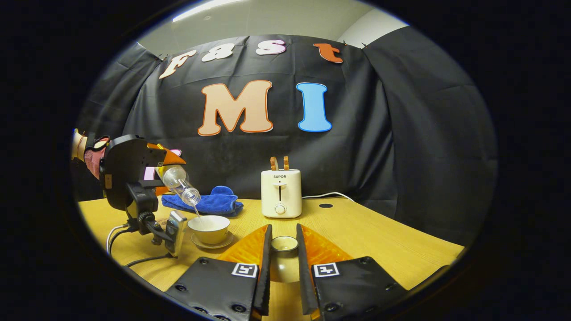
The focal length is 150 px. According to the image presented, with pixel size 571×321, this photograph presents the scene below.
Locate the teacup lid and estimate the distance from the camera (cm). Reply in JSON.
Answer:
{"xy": [284, 244], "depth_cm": 11.5}

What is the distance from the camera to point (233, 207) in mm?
428

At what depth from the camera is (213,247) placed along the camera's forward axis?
20.0 centimetres

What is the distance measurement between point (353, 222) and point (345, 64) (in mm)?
1006

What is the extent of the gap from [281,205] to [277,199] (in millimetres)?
25

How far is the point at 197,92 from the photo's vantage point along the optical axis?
61.5cm

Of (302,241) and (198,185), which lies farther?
(198,185)

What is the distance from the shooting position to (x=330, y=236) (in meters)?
0.277

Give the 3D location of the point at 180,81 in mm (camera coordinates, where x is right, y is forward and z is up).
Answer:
(-701, 602, 624)

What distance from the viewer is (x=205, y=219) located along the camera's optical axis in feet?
0.809

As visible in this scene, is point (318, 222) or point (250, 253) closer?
point (250, 253)

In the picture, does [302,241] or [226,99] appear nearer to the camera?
[302,241]

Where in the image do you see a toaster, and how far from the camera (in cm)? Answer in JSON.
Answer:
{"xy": [281, 192], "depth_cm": 41.2}

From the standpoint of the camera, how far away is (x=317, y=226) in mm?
344

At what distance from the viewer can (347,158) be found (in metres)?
0.628

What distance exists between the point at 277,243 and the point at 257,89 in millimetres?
753

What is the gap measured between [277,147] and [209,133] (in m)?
0.355

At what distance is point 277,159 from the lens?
67.2 centimetres

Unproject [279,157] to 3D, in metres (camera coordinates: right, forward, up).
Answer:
(-0.030, 0.674, 0.036)
